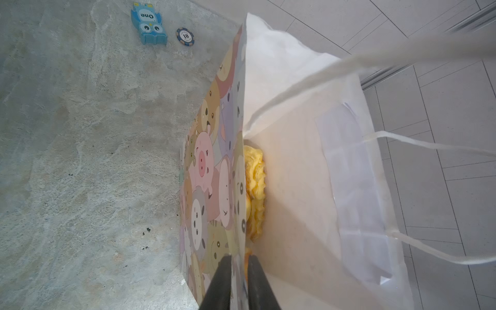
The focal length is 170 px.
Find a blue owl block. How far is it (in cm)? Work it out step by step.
Location: (147, 20)
Opposite edges: (135, 27), (161, 19)
Size in the image = √((161 − 135)² + (27 − 19)²) = 27 px
True size ≈ 5.2 cm
Depth = focal length × true size / size in the image = 170 × 5.2 / 27 = 32.7 cm
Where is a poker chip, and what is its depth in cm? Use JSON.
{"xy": [185, 36], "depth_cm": 38.2}
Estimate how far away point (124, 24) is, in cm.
32.6
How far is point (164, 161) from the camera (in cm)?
31.3
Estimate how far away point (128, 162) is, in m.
0.287
